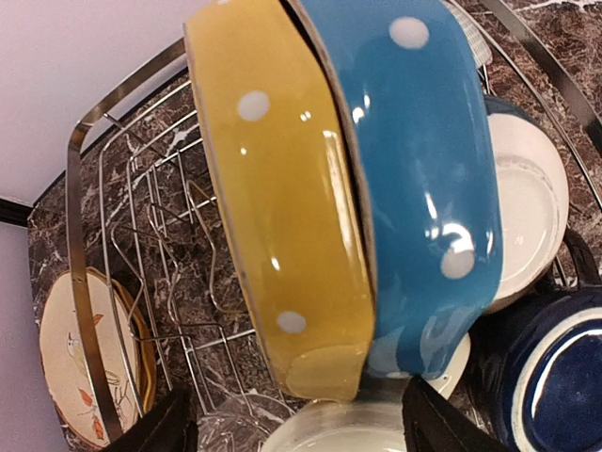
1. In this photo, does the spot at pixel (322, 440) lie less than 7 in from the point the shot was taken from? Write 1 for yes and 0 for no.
1
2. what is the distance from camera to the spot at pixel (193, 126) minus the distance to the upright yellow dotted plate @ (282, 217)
9.8 in
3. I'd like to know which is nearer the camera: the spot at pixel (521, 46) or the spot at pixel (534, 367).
the spot at pixel (534, 367)
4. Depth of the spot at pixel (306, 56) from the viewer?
2.4 in
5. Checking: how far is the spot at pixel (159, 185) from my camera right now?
12.3 in
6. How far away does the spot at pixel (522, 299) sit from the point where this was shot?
4.9 in
